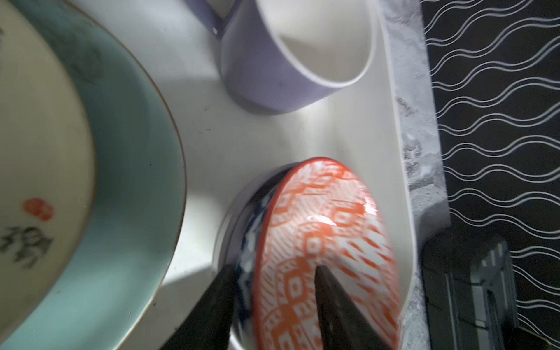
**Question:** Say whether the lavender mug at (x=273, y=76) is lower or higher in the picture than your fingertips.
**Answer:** Higher

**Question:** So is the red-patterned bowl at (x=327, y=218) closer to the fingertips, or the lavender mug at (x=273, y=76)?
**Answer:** The red-patterned bowl

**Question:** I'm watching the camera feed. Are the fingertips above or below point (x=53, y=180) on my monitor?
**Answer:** Below

